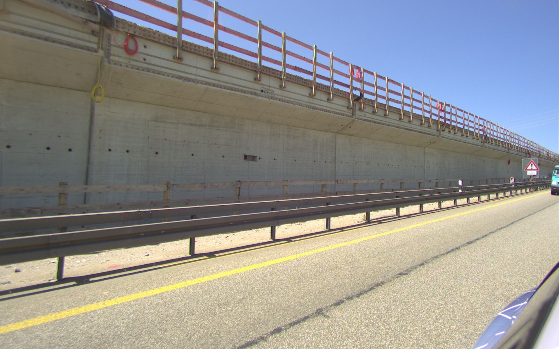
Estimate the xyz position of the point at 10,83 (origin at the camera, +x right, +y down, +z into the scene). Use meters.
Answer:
(-6.05, -1.93, 6.58)

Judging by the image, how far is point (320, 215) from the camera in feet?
23.9

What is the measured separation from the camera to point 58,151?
7.14 metres

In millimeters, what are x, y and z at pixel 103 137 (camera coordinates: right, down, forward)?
(-4559, -853, 7637)

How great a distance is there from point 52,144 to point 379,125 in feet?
43.8

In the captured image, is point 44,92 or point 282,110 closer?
point 44,92

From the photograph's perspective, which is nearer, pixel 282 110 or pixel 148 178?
pixel 148 178

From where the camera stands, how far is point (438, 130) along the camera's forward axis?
63.1ft

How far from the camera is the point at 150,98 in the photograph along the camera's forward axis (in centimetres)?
823

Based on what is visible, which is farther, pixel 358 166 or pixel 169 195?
pixel 358 166

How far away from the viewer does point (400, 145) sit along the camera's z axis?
59.1 ft

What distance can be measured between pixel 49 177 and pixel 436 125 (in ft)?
66.7

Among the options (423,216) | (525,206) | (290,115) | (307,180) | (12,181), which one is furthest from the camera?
(525,206)

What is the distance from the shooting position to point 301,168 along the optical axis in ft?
40.5

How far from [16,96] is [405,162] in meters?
18.4

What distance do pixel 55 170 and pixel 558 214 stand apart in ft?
53.9

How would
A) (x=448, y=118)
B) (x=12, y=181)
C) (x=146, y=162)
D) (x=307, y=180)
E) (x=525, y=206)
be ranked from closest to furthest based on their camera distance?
(x=12, y=181), (x=146, y=162), (x=307, y=180), (x=525, y=206), (x=448, y=118)

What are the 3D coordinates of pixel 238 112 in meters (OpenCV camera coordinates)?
(-1.32, -1.97, 10.09)

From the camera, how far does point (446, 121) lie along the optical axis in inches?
782

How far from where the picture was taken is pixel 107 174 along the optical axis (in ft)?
25.2

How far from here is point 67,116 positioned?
7.26m

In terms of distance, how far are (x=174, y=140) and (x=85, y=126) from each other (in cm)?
228

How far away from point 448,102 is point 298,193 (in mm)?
16167
